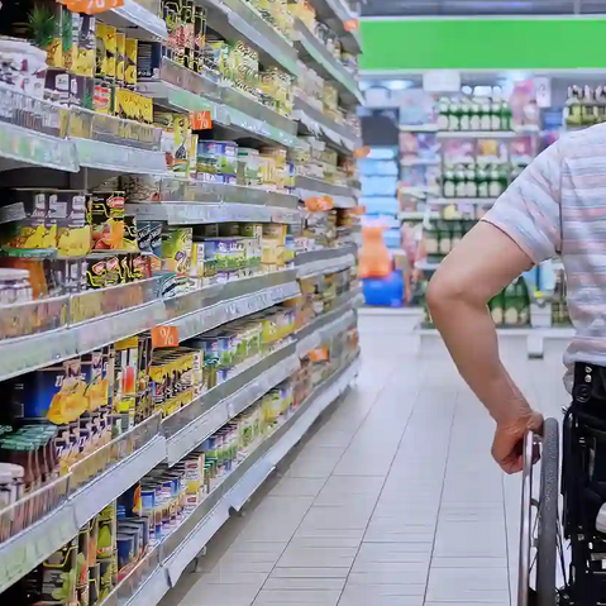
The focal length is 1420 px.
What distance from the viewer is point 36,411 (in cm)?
311

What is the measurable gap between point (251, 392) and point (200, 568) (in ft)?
3.53

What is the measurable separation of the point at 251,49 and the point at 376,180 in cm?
1352

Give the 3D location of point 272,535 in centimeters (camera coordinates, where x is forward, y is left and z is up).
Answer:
(552, 12, -91)

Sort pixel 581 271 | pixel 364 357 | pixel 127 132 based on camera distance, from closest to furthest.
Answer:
pixel 581 271 < pixel 127 132 < pixel 364 357

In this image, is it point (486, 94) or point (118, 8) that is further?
point (486, 94)

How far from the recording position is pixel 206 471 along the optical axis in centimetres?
512

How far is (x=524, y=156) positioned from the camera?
15.2 m

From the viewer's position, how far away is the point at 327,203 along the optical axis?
822 centimetres

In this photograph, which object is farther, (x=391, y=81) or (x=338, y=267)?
(x=391, y=81)

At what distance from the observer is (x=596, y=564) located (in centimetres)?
263

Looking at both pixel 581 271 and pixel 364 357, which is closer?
pixel 581 271

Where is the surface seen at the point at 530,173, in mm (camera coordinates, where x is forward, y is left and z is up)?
(2515, -402, 228)

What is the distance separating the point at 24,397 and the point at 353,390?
7.32 metres

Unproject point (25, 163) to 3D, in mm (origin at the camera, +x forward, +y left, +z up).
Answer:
(2877, 561, 282)

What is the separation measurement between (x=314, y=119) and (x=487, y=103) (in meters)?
6.81

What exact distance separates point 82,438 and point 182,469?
1.44 metres

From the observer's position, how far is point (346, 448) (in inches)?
303

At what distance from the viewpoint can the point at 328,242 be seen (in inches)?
353

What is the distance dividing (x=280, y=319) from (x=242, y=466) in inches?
52.5

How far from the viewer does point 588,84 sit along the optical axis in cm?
1779

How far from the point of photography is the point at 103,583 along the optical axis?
3591 mm

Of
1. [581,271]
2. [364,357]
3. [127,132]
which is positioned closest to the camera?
[581,271]
